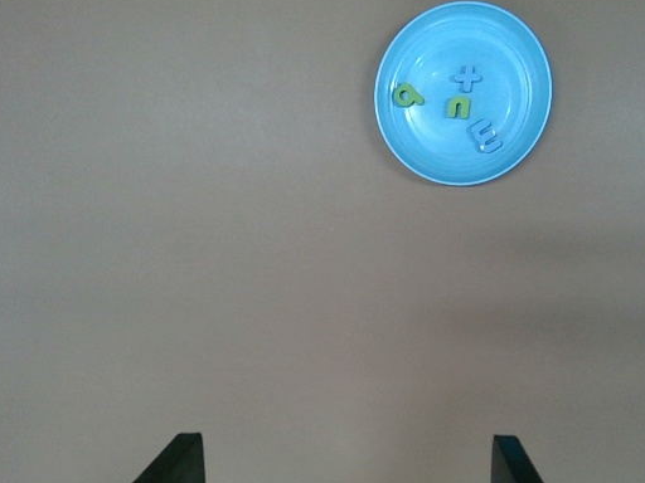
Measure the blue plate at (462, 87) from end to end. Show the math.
Physical size ~ 20.0 cm
Endpoints: (462, 1), (462, 185)
Size in the image = 185 - 1 = 184 px
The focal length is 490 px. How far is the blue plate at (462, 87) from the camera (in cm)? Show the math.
Distance = focal length * physical size / size in the image = 490 * 20.0 / 184 = 53.3 cm
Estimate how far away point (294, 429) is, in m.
0.682
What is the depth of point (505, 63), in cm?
55.7
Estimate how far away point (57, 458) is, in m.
0.718
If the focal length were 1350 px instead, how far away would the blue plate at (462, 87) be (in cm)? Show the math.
Distance = focal length * physical size / size in the image = 1350 * 20.0 / 184 = 146.7 cm
